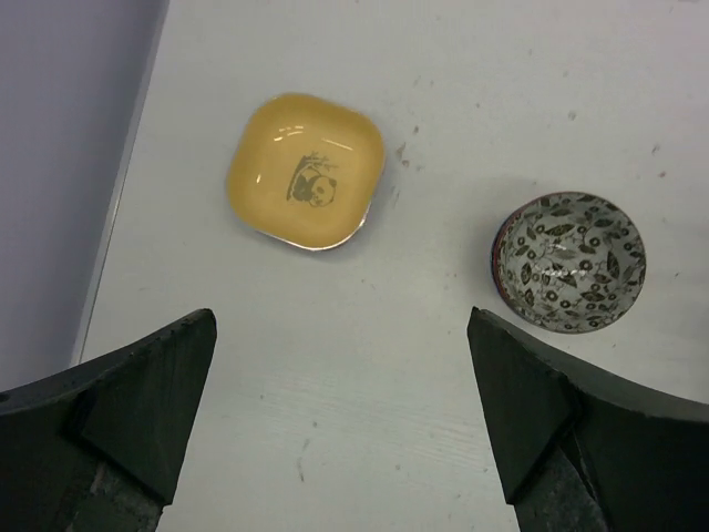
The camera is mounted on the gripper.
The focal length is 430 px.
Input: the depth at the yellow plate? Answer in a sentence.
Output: Looking through the camera, the yellow plate is about 44.8 cm away.
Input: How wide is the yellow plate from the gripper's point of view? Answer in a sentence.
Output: The real width of the yellow plate is roughly 13.9 cm.
